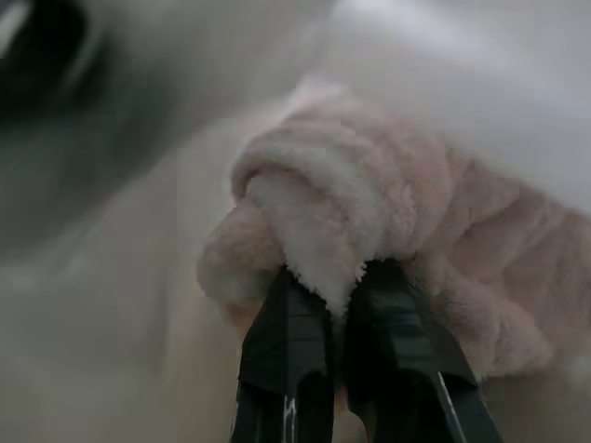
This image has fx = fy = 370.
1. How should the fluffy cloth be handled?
Pinch a thick fold firmly and lift slowly so it doesn't slip or snag.
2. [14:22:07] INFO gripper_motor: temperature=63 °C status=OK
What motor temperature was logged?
63 °C
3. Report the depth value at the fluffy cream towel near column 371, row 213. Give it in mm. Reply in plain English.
The distance between the lens and the fluffy cream towel near column 371, row 213 is 68 millimeters.
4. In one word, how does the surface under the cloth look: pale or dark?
Pale
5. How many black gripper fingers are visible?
Two fingers
